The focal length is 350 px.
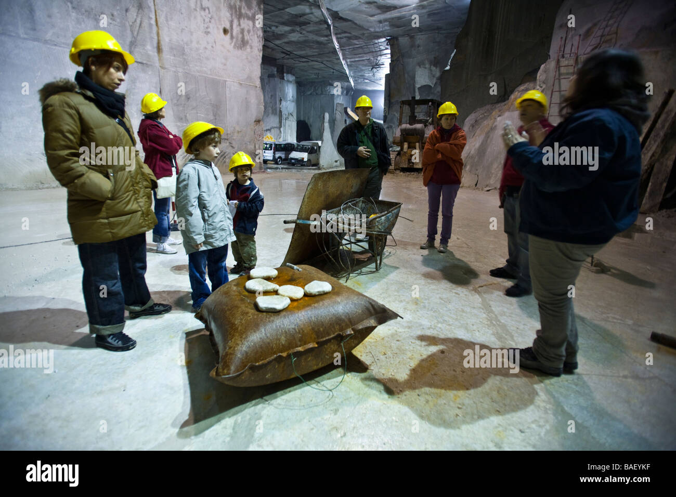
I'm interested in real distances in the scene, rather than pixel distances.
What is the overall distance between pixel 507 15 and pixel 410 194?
9.08 m

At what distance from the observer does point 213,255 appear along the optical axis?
9.30ft

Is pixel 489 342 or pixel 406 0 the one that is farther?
pixel 406 0

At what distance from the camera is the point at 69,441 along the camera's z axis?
1636 millimetres

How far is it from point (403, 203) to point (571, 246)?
20.0ft

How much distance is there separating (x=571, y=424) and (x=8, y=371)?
10.6ft

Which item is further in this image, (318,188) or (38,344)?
(318,188)

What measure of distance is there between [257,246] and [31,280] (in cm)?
228

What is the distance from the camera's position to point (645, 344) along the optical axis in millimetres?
2584

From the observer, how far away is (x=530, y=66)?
1189 centimetres

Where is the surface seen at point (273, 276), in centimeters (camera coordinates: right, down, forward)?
(-44, 20, 240)

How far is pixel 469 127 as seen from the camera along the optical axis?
13984mm

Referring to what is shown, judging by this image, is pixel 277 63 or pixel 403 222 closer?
pixel 403 222

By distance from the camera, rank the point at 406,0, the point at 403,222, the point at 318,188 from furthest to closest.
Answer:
1. the point at 406,0
2. the point at 403,222
3. the point at 318,188

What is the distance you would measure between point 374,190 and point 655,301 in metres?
3.21

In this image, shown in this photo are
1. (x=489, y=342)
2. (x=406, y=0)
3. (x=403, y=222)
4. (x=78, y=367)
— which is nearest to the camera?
(x=78, y=367)

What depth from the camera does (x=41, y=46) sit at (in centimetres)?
676

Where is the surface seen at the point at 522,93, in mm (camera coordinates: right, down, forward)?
(5691, -4792, 10703)

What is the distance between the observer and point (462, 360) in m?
2.37

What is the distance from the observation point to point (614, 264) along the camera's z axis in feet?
13.8

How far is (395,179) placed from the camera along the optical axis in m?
12.5

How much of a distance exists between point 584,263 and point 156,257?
5170 mm

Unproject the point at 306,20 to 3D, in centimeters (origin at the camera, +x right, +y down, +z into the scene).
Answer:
(-138, -1000, 1521)
